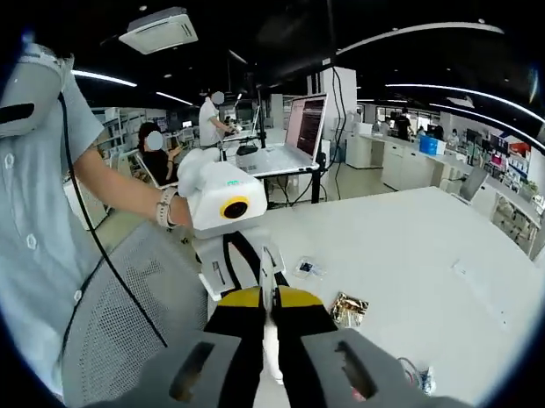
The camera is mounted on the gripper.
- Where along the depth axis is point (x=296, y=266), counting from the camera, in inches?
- 14.7 in
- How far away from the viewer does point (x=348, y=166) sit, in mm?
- 3531 mm
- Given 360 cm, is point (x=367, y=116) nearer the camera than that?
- no
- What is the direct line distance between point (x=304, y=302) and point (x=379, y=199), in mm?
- 690 mm
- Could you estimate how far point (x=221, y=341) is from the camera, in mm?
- 51 mm
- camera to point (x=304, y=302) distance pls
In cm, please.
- 8.5 cm
